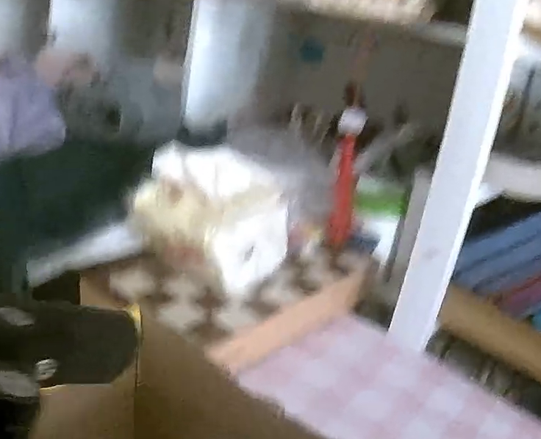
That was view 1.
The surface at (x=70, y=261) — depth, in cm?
Approximately 50.6 centimetres.

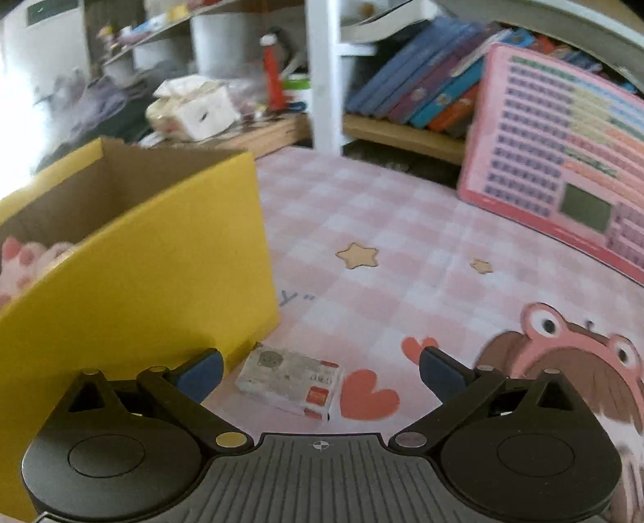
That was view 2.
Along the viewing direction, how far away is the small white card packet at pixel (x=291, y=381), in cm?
Close to 15.6 centimetres.

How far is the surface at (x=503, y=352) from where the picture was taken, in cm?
17.8 centimetres, roughly.

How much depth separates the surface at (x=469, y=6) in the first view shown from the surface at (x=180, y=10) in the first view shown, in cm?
Approximately 56.3 centimetres.

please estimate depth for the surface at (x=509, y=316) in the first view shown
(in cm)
Maybe 54.3 centimetres.

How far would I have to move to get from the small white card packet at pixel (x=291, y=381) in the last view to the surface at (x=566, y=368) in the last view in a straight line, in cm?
They're about 19.5 centimetres apart.

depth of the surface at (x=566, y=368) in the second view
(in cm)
Around 15.9 centimetres.

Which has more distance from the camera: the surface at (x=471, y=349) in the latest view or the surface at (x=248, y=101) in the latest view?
The surface at (x=248, y=101) in the latest view is the farther one.

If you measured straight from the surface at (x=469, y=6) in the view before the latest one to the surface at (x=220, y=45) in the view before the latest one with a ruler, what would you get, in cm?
Close to 38.4 centimetres.

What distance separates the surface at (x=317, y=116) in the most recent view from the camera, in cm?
Approximately 42.8 centimetres.

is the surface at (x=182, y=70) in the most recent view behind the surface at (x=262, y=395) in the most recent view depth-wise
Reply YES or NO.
YES

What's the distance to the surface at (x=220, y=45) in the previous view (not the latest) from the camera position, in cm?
Estimated at 77.4 centimetres.

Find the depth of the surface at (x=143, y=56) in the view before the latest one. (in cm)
Approximately 114.0 centimetres.

